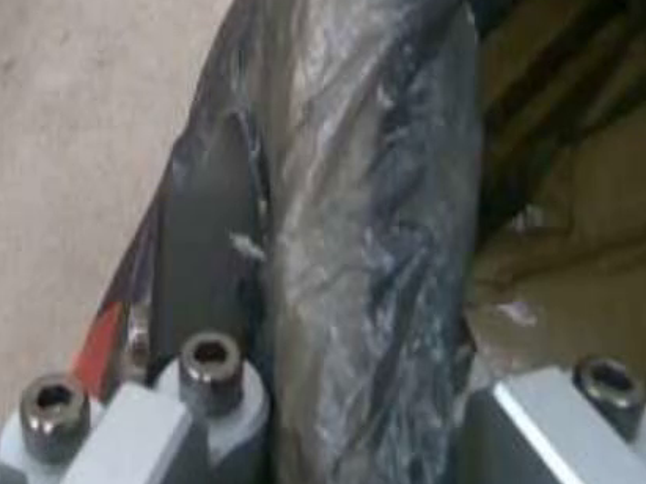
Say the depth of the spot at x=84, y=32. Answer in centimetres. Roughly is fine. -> About 64 centimetres.
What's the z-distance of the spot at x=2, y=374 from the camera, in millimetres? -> About 498 millimetres.
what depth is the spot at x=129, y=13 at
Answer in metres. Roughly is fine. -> About 0.66 metres.
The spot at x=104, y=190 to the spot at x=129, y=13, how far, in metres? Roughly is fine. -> About 0.15 metres.
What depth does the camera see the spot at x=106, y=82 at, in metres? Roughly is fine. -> About 0.62 metres.
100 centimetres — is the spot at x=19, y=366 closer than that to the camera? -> Yes.
